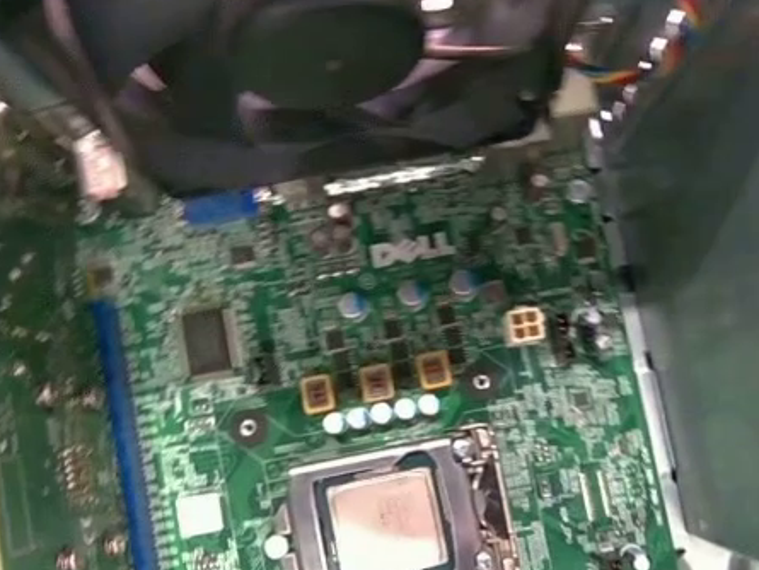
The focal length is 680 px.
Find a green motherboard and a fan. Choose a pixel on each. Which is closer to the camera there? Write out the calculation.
Green motherboard: pixel (379, 444), depth ≈ 21.3 cm
Fan: pixel (227, 69), depth ≈ 12.1 cm
Compare the depths: 12.1 < 21.3
Answer: fan
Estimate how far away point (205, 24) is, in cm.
11.7
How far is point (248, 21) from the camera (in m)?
0.110
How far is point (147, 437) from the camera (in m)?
0.211
